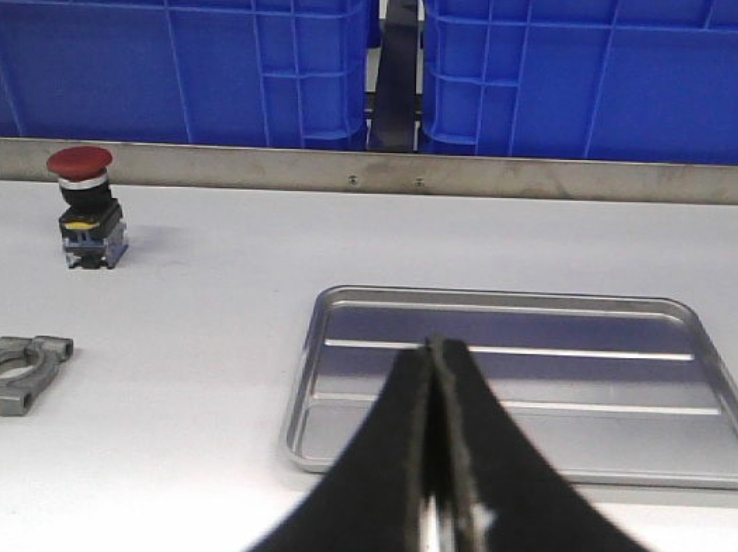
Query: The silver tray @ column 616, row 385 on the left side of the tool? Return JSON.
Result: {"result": false}
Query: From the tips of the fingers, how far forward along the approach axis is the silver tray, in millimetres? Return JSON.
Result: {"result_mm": 228}
